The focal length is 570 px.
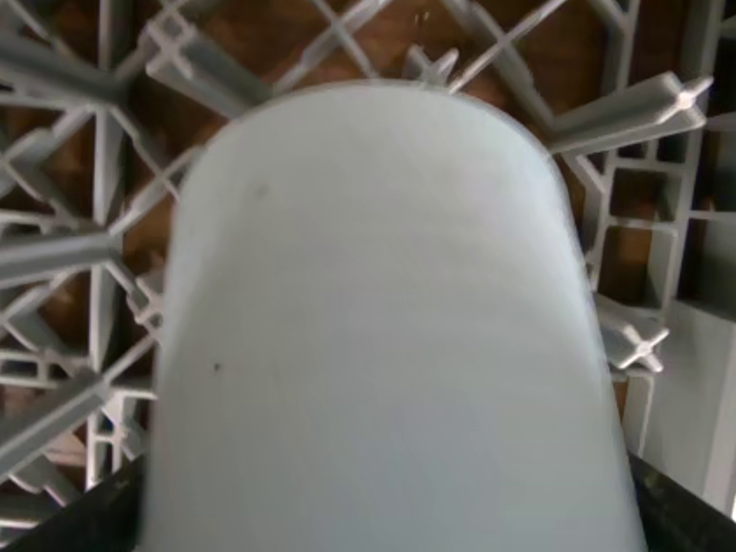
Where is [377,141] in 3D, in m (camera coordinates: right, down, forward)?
(0.002, -0.021, 0.091)

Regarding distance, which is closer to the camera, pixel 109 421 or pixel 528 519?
pixel 528 519

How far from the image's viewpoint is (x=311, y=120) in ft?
0.308

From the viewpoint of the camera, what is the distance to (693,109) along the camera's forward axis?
112 mm

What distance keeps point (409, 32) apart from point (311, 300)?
15.0 centimetres

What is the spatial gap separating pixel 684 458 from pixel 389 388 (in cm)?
15.4

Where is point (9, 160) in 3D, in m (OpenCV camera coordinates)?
(-0.119, -0.039, 0.192)

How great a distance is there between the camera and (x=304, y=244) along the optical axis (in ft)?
0.273

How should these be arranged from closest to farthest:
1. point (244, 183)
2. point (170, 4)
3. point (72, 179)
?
point (244, 183), point (170, 4), point (72, 179)

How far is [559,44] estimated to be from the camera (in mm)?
196

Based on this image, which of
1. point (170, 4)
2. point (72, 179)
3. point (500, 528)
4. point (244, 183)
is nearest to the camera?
point (500, 528)

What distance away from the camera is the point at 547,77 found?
19.8 centimetres

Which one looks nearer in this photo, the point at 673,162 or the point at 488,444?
the point at 488,444

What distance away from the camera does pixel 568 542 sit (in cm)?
6.8

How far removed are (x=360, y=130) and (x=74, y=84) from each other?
0.413 ft

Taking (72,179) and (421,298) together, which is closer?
(421,298)

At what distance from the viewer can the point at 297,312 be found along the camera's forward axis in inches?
3.07

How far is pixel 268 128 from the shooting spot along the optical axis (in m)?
0.096

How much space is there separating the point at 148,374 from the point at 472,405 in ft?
0.570

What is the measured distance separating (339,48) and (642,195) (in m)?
0.119

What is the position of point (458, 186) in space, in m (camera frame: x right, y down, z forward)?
(0.014, -0.014, 0.089)

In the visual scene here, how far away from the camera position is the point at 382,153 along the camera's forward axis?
0.090 meters
